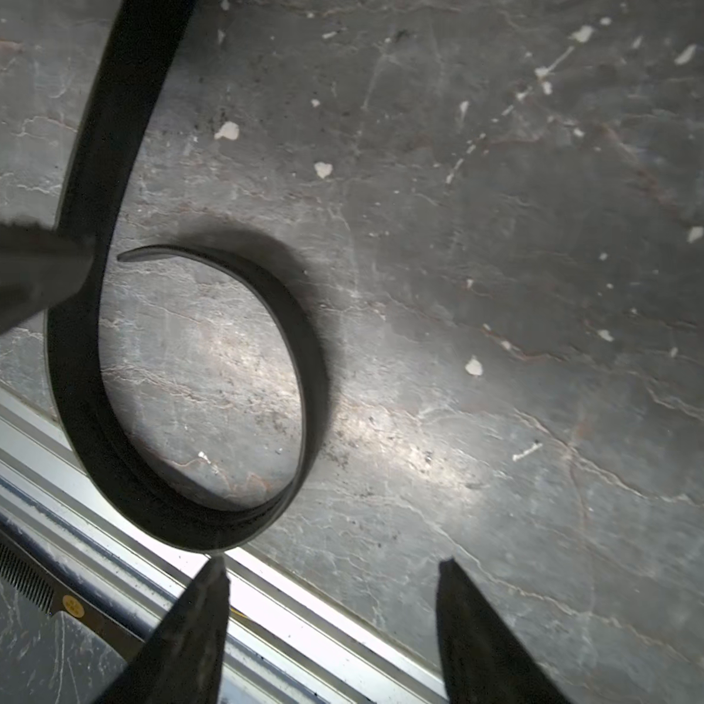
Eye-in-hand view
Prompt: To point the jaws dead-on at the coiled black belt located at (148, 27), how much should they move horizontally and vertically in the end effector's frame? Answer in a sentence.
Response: 3.5 inches to the left and 5.2 inches up should do it.

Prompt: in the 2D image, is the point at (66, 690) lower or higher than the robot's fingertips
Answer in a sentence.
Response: In the 2D image, the point at (66, 690) appears lower than the robot's fingertips.

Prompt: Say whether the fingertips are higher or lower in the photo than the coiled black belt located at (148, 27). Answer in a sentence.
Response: The fingertips are lower in the photo.

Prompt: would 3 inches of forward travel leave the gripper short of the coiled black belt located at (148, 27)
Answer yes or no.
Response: Yes

